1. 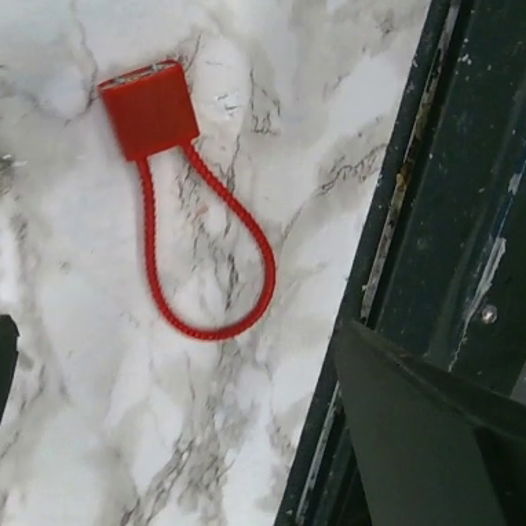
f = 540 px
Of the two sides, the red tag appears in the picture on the left.
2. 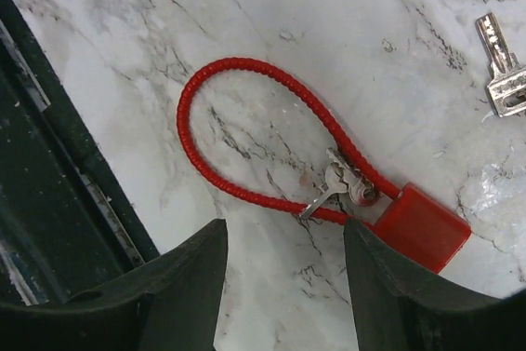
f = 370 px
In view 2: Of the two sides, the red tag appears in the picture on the right.
